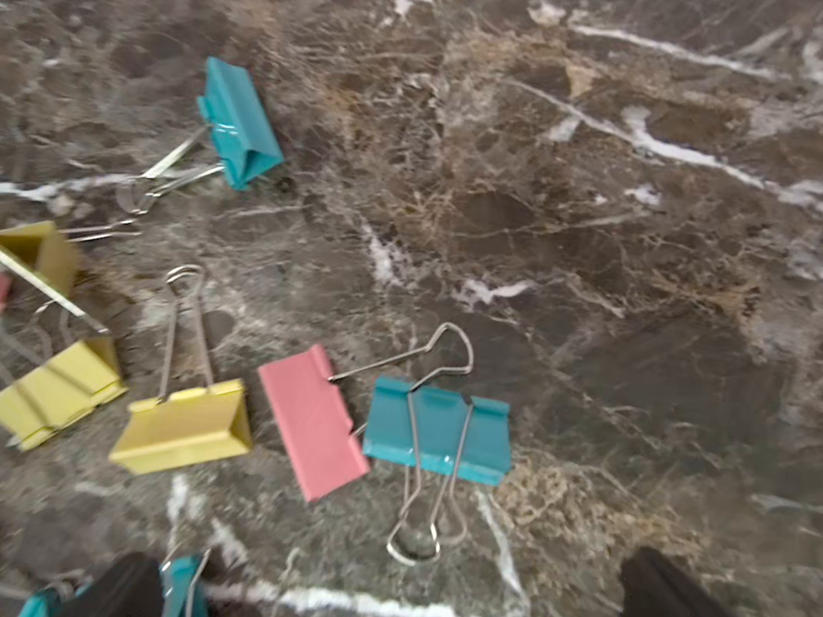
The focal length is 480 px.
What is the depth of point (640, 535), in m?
0.167
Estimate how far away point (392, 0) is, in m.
0.236
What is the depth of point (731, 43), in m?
0.201
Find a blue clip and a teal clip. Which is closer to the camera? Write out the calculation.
Blue clip: at (233, 113), depth ≈ 21.1 cm
Teal clip: at (185, 604), depth ≈ 17.8 cm
Depths: 17.8 < 21.1
Closer to the camera: teal clip
